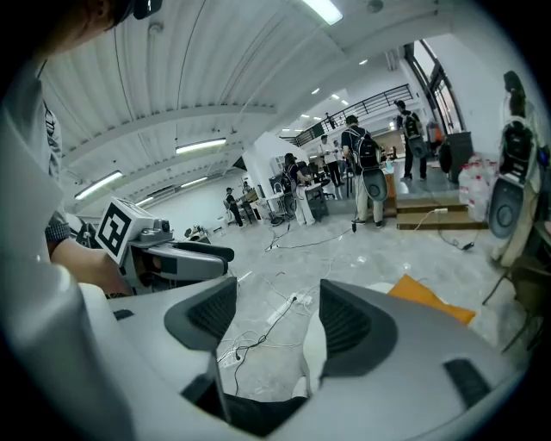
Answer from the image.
distance from camera to point (241, 280) in m?
The distance from the camera to point (241, 280) is 1.78m.
What is the depth value of the power strip at (288, 307) in m?
From the viewpoint of this photo, the power strip at (288, 307) is 1.09m away.
how far away is point (251, 296) from the camera in this shot
Give it in m.
The estimated depth of point (251, 296) from the camera is 1.39m.
Compared with point (277, 210), is point (337, 273) closer to the camera?
Yes.
Need the farther of point (237, 275) and point (246, 131) from the camera.
Of point (237, 275) and point (246, 131), the more remote from the camera is point (246, 131).
Estimate the distance between the camera and point (171, 136). Give it in m.
Point (171, 136) lies at roughly 1.97m from the camera.
